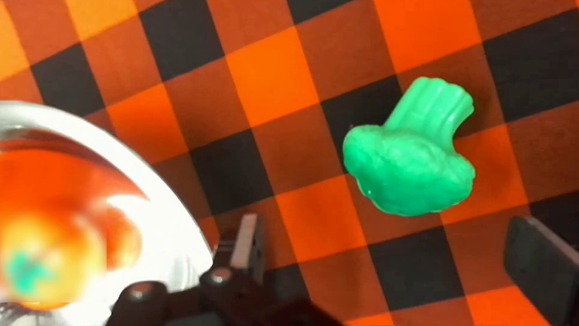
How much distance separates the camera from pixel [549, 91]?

From the viewpoint of this photo, pixel [549, 91] is 20.1 cm away.

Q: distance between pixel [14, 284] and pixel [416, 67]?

The estimated distance from pixel [416, 67] to pixel [14, 284] is 24.1 cm.

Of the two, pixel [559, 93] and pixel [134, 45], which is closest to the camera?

Out of pixel [559, 93] and pixel [134, 45], closest to the camera is pixel [559, 93].

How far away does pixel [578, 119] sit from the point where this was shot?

The camera sees pixel [578, 119] at a depth of 20.0 cm.

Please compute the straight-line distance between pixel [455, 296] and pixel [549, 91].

Taking depth into account, pixel [455, 296] and pixel [549, 91] are 11.2 cm apart.

